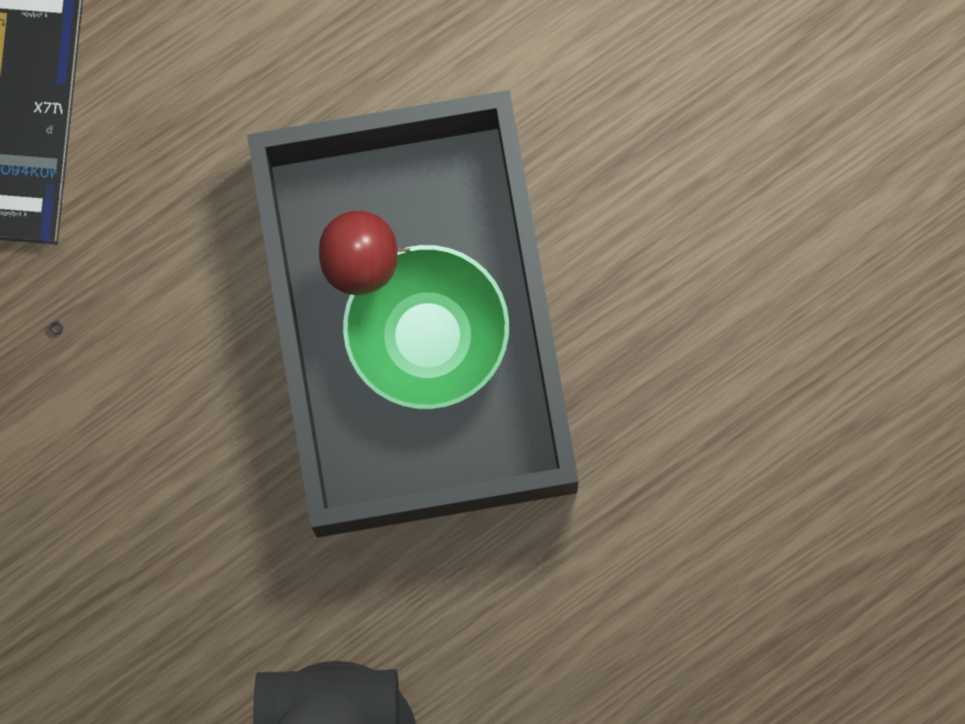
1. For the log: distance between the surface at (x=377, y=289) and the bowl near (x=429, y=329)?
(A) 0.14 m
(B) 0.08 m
B
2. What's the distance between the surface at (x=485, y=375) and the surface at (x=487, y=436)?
0.06 m.
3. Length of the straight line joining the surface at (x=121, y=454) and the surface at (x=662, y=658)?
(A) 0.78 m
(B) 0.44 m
B
